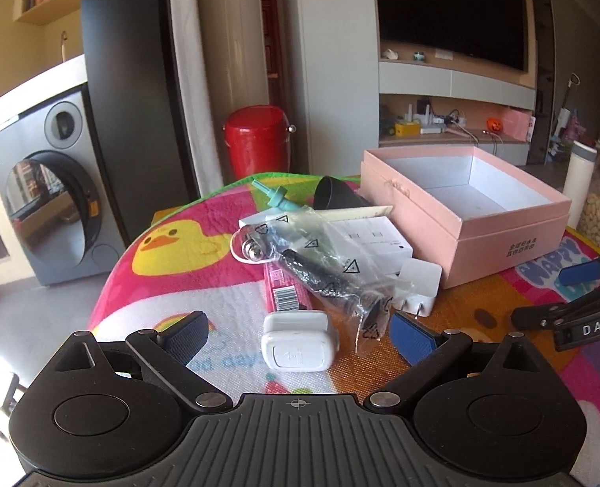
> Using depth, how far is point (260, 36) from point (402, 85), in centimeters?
88.3 cm
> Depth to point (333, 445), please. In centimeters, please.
4.6 cm
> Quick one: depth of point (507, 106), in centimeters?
190.7 cm
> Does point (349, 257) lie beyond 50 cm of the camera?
no
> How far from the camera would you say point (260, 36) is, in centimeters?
110.6 cm
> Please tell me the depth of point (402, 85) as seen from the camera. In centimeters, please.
150.6 cm
